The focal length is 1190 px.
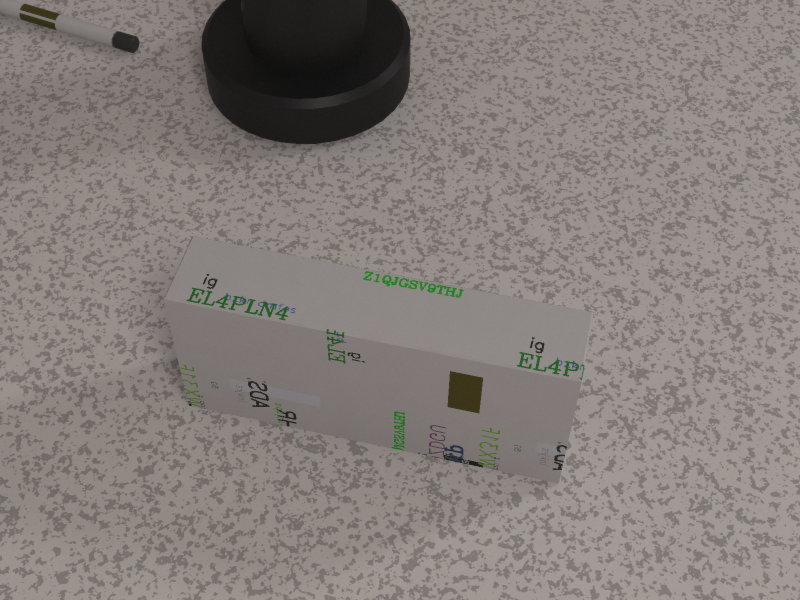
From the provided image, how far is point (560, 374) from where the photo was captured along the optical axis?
0.490m

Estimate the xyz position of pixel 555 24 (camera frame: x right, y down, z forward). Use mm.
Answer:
(99, -175, 760)

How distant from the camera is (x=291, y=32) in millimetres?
655

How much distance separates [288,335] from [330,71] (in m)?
0.221

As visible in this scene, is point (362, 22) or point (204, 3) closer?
point (362, 22)

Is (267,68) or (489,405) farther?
(267,68)

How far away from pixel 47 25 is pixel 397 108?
0.754 ft

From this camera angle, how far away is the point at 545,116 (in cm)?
70.8

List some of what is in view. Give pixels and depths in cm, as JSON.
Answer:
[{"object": "box", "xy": [378, 357], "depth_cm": 50.9}]

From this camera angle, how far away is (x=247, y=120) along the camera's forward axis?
0.684 metres

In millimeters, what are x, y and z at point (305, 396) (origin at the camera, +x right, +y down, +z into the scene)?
(-43, 44, 547)

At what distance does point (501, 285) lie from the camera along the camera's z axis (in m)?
0.628

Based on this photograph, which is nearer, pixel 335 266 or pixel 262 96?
pixel 335 266

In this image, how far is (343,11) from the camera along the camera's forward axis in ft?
2.146

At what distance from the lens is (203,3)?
77.0cm

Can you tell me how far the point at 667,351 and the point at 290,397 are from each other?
0.193 metres

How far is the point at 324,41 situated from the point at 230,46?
0.206 feet

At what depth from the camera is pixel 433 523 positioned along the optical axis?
542 millimetres
